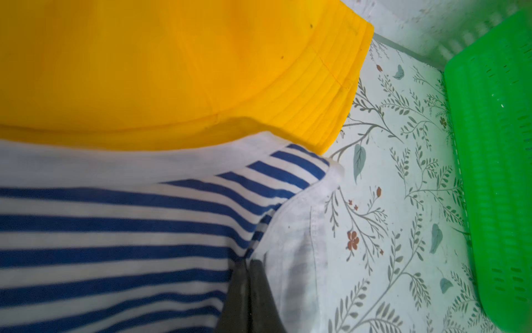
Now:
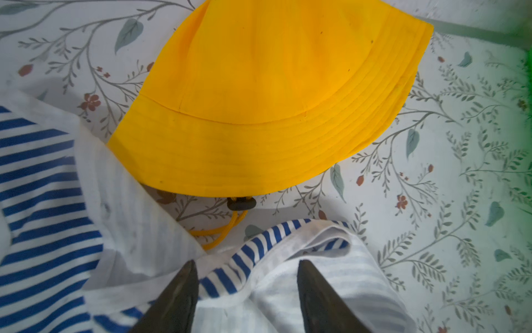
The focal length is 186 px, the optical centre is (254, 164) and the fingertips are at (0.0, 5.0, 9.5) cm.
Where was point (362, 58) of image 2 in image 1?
[300, 45]
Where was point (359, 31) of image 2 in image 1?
[295, 8]
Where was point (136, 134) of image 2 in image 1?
out of view
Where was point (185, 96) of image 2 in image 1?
out of view
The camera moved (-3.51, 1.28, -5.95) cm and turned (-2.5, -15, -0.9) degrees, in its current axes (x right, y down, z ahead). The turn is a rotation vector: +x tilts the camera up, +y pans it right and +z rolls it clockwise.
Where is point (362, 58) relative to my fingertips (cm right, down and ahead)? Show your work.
Same point in image 1: (300, 45)
Lens distortion: small
Corrected for the turn = (300, 45) rotated by (2.5, 15, 0.9) degrees = (362, 20)
Shift in y = 20 - 58 = -38 px
Pixels from centre = 20 - 164 = -144 px
Depth = (focal length × move down - pixels from centre × move ahead) / shift = (186 × 1.28 - (-144) × (-5.95)) / (-38) = (238.08 - 856.8) / (-38) = -618.72 / (-38) = 16.3 cm
Right of the camera ≈ 9.5 cm
Down from the camera ≈ -8.7 cm
From the fingertips = (right, down, depth) - fingertips = (9.5, -8.7, 16.3) - (0.0, 5.0, 9.5) = (9.5, -13.7, 6.8) cm
Is that point where the fingertips would close? no
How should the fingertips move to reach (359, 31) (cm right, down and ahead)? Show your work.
Same point in image 1: (295, 8)
Lens distortion: small
Corrected for the turn = (295, 8) rotated by (2.5, 15, 0.9) degrees = (357, -23)
Shift in y = -23 - 31 = -54 px
Pixels from centre = -23 - 164 = -187 px
Depth = (focal length × move down - pixels from centre × move ahead) / shift = (186 × 1.28 - (-187) × (-5.95)) / (-54) = (238.08 - 1112.65) / (-54) = -874.57 / (-54) = 16.2 cm
Right of the camera ≈ 9.2 cm
Down from the camera ≈ -10.9 cm
From the fingertips = (right, down, depth) - fingertips = (9.2, -10.9, 16.2) - (0.0, 5.0, 9.5) = (9.2, -15.9, 6.7) cm
Is that point where the fingertips would close? no
